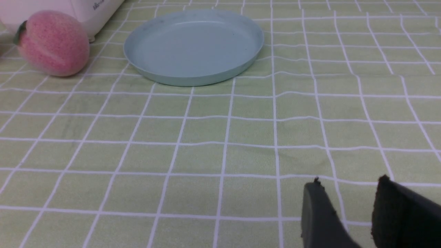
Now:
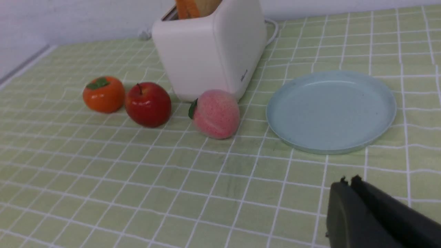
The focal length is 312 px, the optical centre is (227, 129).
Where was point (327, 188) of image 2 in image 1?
[190, 117]
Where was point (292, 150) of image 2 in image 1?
[153, 84]
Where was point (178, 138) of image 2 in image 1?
[5, 80]
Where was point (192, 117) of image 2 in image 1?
[18, 44]
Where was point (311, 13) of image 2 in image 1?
out of view
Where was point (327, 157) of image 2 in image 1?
[193, 89]
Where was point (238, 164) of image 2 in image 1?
[84, 103]
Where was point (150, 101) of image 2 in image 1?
out of view
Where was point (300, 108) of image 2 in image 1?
[166, 45]
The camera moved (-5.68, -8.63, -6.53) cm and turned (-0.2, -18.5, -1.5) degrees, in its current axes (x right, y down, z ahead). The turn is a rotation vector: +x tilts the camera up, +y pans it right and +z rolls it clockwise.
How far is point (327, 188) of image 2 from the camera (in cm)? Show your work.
In image 1: (190, 117)
Lens distortion: small
Corrected for the turn = (190, 117) rotated by (0.2, 18.5, 1.5) degrees = (292, 116)
Shift in y = 116 - 188 = -72 px
Pixels from centre = 116 - 129 = -13 px
Depth = (focal length * move down - pixels from centre * move ahead) / shift = (312 * (-8.63) - (-13) * (-6.53)) / (-72) = (-2692.56 - 84.89) / (-72) = -2777.45 / (-72) = 38.6 cm
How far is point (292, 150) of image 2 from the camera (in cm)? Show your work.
In image 1: (153, 84)
Lens distortion: small
Corrected for the turn = (153, 84) rotated by (0.2, 18.5, 1.5) degrees = (256, 83)
Shift in y = 83 - 150 = -67 px
Pixels from centre = 83 - 129 = -46 px
Depth = (focal length * move down - pixels from centre * move ahead) / shift = (312 * (-8.63) - (-46) * (-6.53)) / (-67) = (-2692.56 - 300.38) / (-67) = -2992.94 / (-67) = 44.7 cm
